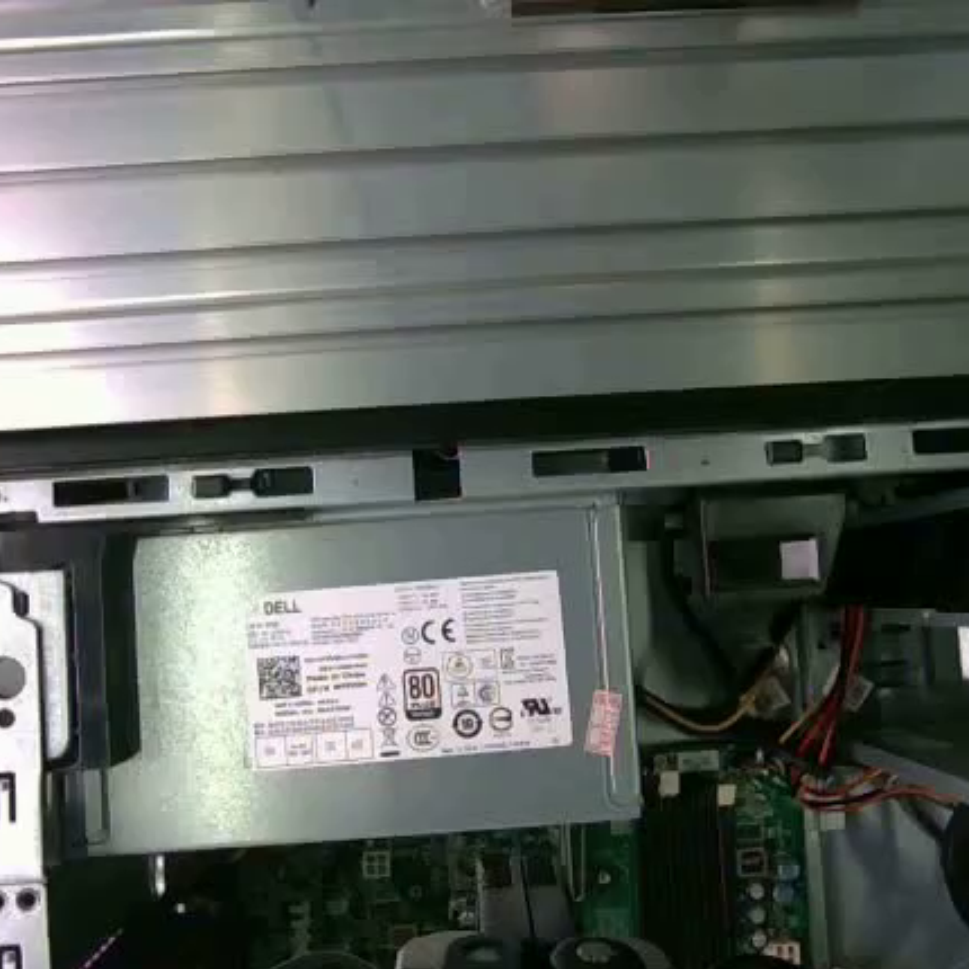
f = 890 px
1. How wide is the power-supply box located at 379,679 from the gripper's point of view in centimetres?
7.7 centimetres
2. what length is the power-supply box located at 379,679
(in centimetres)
11.8 centimetres
